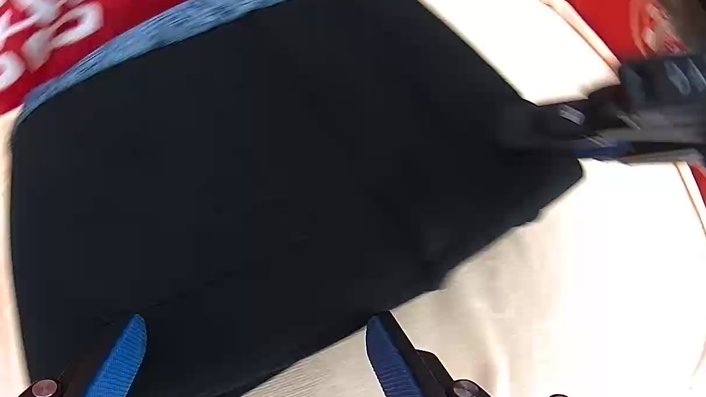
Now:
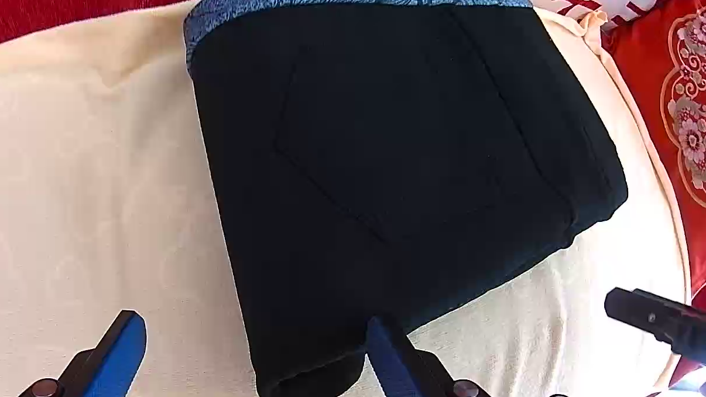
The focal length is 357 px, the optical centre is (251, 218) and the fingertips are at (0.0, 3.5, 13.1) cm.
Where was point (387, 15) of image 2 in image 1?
[181, 53]
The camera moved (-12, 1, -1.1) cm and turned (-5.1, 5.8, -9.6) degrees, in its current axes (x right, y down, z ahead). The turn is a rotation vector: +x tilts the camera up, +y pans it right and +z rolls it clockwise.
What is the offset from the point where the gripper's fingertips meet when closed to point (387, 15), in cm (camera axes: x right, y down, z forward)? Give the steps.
Same point in image 1: (181, 53)
Lens distortion: too large to triangulate
Estimated depth ~ 16.3 cm
Right of the camera ~ 7.5 cm
Down from the camera ~ -11.2 cm
From the fingertips = (right, down, depth) - fingertips = (7.5, -11.2, 16.3) - (0.0, 3.5, 13.1) = (7.5, -14.7, 3.2) cm
Between the fingers? no
